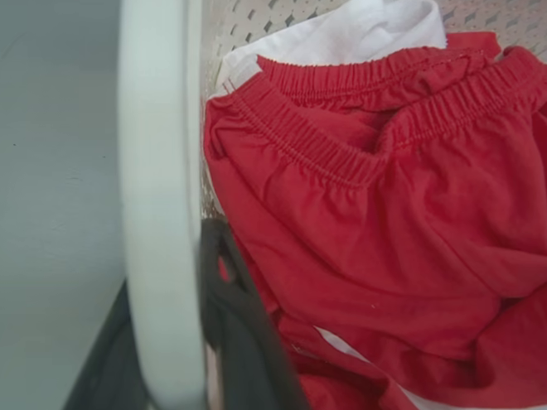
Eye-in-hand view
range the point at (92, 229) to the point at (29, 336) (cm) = 6.7
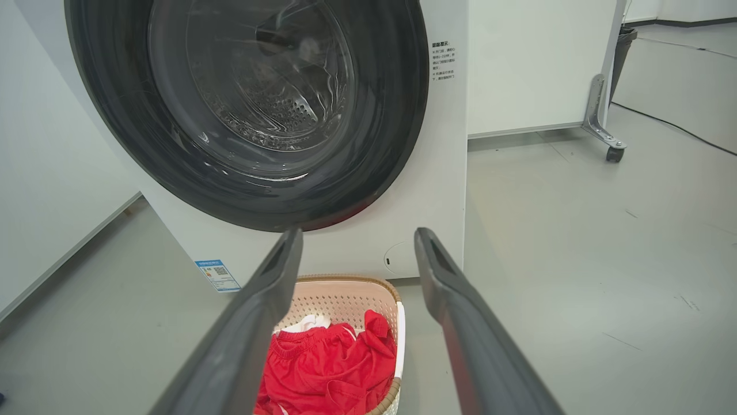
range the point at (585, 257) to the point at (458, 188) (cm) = 38.7
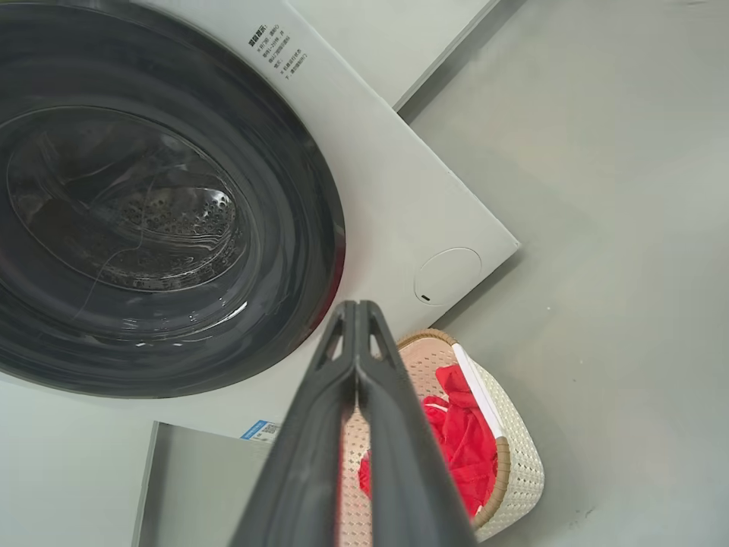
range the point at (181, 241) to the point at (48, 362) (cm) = 23.4
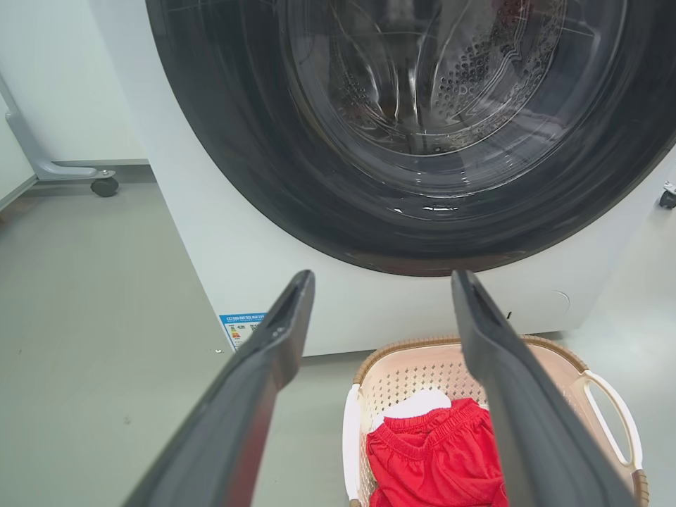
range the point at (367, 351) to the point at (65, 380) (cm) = 50.0
